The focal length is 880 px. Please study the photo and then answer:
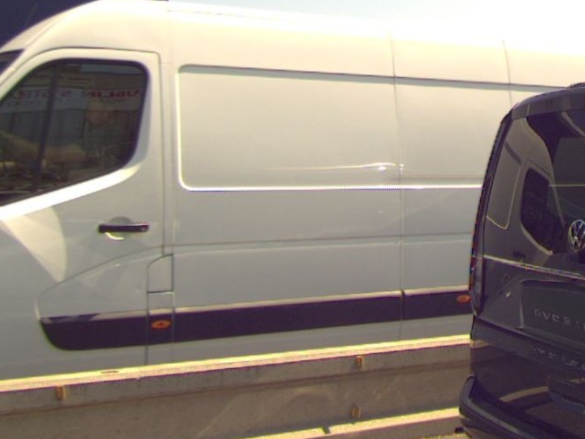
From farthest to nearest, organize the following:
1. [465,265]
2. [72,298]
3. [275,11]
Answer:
[275,11]
[72,298]
[465,265]

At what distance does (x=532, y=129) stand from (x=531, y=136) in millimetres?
23

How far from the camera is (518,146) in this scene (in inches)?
81.4

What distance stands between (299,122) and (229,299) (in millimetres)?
1086

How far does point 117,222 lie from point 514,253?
11.1 feet

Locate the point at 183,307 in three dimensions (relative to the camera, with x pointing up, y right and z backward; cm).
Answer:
(-47, -60, -515)

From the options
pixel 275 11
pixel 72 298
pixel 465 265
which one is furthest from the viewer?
pixel 275 11

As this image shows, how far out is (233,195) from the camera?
5.26 m

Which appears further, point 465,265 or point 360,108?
point 360,108

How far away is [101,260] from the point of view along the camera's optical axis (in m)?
4.98

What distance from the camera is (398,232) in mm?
2010

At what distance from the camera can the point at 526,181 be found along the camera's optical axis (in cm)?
198

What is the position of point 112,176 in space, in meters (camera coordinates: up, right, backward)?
(0.24, -0.97, -5.01)

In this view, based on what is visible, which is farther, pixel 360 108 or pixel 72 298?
pixel 360 108

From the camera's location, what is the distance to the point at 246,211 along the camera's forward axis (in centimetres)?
529

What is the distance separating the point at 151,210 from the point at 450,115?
135 inches

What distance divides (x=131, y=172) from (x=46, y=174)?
465 millimetres

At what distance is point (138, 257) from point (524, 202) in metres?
3.29

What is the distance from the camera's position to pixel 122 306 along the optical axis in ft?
16.5

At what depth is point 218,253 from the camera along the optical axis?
5231mm

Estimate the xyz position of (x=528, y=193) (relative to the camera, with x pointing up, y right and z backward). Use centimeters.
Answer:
(6, 56, -205)

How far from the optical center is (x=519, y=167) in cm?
200

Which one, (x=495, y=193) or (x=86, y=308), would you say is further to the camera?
(x=86, y=308)
